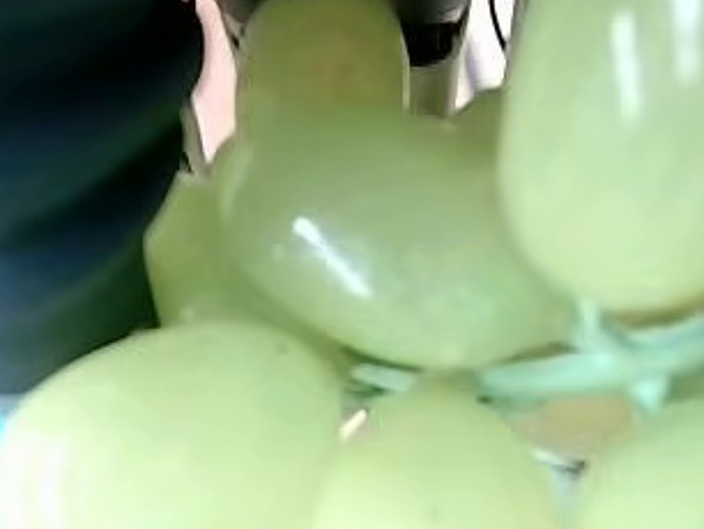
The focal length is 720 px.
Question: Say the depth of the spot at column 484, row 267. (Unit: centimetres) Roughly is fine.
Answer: about 7 cm

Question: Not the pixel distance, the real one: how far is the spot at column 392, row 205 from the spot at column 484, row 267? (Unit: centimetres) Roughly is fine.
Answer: about 1 cm

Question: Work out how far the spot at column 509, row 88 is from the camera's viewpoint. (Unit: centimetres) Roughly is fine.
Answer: about 7 cm

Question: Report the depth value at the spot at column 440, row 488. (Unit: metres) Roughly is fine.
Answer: about 0.07 m

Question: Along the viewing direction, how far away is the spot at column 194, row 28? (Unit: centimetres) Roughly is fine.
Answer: about 6 cm

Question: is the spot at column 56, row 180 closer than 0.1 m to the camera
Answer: yes

